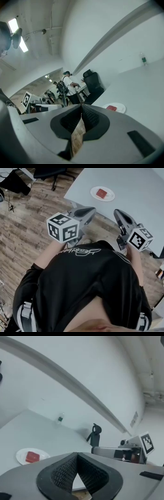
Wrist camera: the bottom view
From pixel (72,416) to the small bottle at (59,418) it is 22.7 centimeters.
In the depth comparison of pixel (104,433) and the small bottle at (59,418), the closer one is the small bottle at (59,418).
Comparing pixel (88,427) and pixel (88,475), the more distant object is pixel (88,427).
The distance from the camera to pixel (106,465) is 6.8 centimeters.
The distance between the lens and pixel (50,467) is 6.0 centimeters.
Between pixel (72,416) and pixel (84,451), the one that lies farther from the camera is pixel (72,416).
The actual distance between pixel (50,467) and pixel (88,427) is close to 140.5 centimeters.
